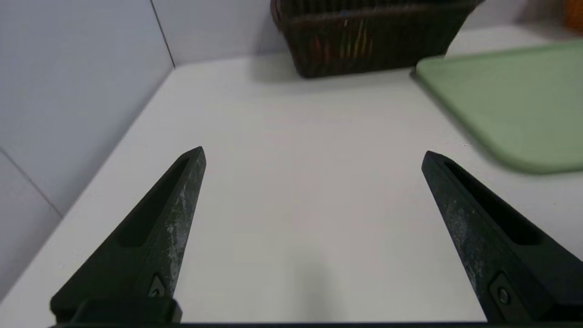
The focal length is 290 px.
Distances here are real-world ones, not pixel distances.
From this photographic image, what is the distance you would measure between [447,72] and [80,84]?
0.489 meters

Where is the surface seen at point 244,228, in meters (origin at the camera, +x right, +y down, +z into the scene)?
(-0.039, 0.053, 0.247)

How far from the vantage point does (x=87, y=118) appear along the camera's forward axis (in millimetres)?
348

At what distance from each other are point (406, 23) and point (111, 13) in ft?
1.351

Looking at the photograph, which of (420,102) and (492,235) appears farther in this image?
(420,102)

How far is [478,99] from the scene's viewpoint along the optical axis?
361 mm

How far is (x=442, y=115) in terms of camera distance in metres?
0.344

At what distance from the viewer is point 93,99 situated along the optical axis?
0.362 meters

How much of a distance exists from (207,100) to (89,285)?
41.8cm

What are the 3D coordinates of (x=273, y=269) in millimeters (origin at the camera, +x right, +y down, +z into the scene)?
(-13, 75, 214)

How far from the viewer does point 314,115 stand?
378 mm

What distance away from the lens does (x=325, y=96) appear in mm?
418

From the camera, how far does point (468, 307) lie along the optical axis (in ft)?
0.586

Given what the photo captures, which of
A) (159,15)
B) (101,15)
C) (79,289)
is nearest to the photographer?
(79,289)

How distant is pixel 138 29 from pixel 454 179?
53.8cm

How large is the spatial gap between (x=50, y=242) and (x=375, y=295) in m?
0.278

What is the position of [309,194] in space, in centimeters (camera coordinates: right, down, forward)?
(1.7, 2.6, 27.0)

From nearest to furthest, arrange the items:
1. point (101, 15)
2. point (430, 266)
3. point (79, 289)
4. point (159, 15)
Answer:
point (79, 289) → point (430, 266) → point (101, 15) → point (159, 15)

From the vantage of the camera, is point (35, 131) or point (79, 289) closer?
point (79, 289)

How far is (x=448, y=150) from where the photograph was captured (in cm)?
29.5

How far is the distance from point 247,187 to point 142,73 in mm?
332

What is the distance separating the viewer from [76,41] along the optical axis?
34.0cm

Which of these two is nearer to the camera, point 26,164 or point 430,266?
point 430,266
